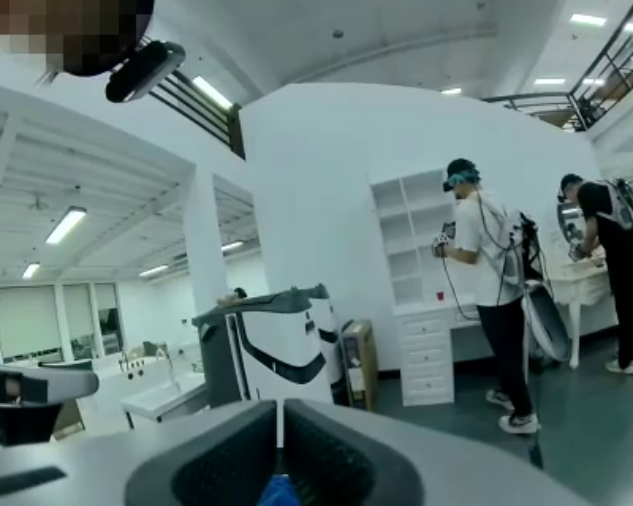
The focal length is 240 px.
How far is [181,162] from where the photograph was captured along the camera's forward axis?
185.4 centimetres

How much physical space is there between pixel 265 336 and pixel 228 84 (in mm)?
6051

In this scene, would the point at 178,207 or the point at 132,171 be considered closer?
the point at 132,171

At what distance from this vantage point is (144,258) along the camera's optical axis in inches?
176.50

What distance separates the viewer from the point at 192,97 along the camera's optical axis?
2387mm

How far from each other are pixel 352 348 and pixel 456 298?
979 mm

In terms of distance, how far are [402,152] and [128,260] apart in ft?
18.01

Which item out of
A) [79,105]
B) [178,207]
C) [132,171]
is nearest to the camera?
[79,105]

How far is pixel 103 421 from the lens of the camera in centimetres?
190.8

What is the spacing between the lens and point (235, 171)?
8.521 ft

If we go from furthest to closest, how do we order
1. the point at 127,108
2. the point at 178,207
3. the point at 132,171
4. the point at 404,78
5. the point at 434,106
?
the point at 404,78 > the point at 178,207 > the point at 434,106 > the point at 132,171 > the point at 127,108

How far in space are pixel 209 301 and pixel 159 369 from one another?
270.1cm

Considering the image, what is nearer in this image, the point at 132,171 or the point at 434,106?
the point at 132,171

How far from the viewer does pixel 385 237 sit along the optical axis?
2.23 m

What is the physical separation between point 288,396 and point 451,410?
128.7 cm

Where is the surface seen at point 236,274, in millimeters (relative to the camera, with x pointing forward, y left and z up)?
(5104, 1771, -461)

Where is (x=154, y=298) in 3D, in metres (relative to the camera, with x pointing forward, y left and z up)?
(5.143, 4.104, -1.090)

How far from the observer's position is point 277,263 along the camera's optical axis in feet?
8.78

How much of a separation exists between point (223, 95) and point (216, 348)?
6122mm

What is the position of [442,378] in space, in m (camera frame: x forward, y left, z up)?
(1.595, -0.978, -0.912)

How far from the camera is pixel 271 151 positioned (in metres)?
2.79

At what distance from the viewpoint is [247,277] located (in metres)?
5.04

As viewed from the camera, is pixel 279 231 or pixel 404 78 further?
pixel 404 78
